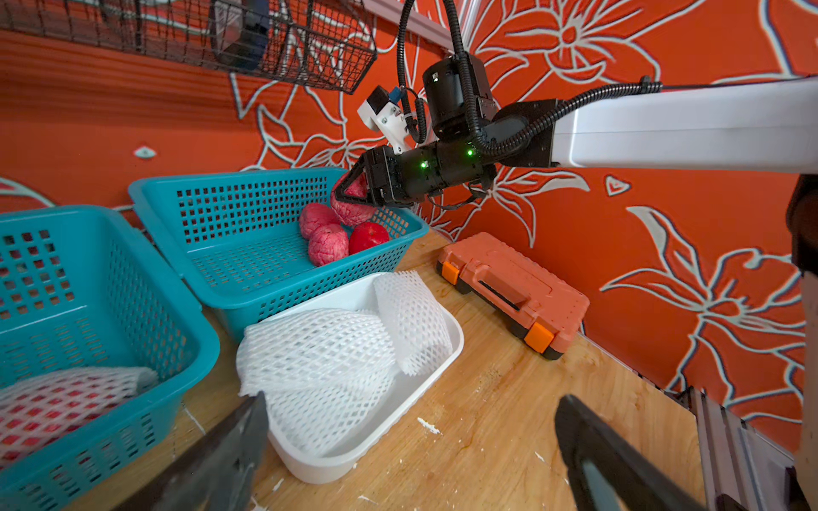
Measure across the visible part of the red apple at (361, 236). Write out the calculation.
Actual size ≈ 6.8 cm
Edge pixels: (349, 241), (385, 228)
Size in the image = sqrt((385 - 349)^2 + (241 - 228)^2) = 38 px
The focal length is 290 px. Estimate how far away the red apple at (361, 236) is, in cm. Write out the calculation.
Depth = focal length * actual size / size in the image = 290 * 6.8 / 38 = 51.9 cm
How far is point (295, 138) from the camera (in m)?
0.52
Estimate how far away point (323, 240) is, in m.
0.48
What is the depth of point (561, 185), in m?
0.62
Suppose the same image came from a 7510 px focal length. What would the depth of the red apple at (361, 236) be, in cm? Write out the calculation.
Depth = focal length * actual size / size in the image = 7510 * 6.8 / 38 = 1343.9 cm
